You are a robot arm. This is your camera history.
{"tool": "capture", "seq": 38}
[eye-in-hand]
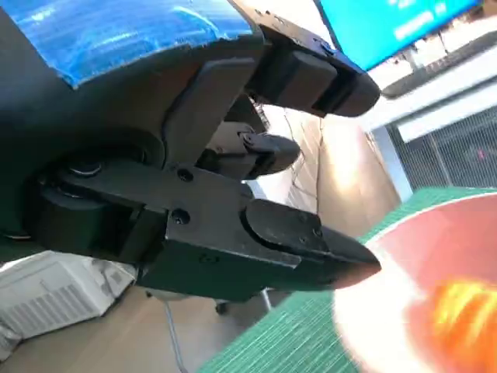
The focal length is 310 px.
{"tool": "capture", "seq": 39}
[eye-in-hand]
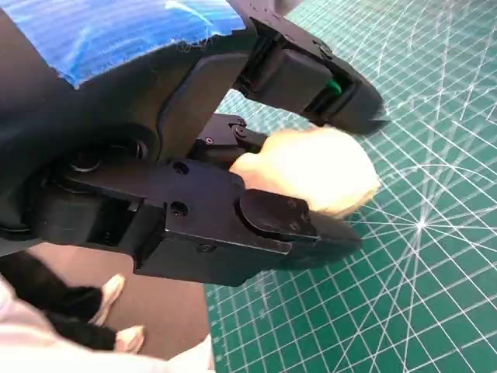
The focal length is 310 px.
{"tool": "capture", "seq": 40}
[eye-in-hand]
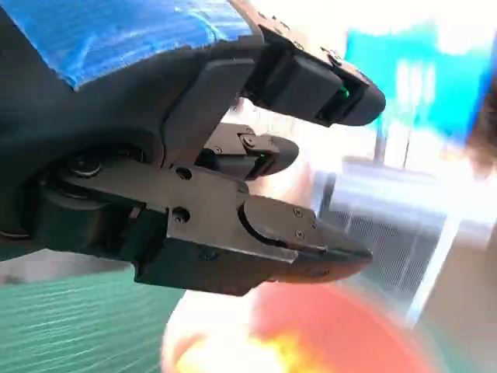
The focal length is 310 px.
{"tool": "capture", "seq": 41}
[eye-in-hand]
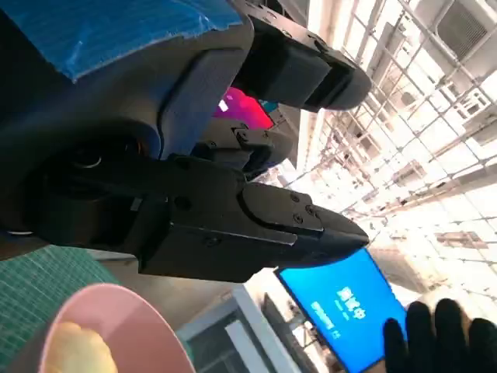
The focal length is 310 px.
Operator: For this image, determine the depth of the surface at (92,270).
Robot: Roughly 433 mm
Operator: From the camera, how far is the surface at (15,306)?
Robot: Roughly 290 mm
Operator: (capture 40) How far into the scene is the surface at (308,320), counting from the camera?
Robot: Roughly 325 mm
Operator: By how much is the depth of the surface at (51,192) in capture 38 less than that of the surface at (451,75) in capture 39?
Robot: 121 mm
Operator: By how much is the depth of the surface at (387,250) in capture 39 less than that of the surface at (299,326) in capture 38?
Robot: 229 mm
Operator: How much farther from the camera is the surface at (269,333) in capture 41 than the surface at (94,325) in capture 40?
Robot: 679 mm
